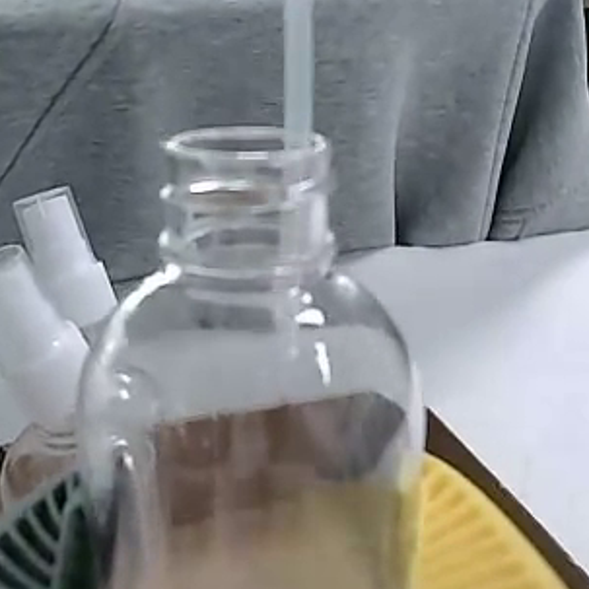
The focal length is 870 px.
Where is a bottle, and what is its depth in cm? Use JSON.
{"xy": [249, 463], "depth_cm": 9.3}
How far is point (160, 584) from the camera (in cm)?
9.8
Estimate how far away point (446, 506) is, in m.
0.108
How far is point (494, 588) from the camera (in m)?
0.095
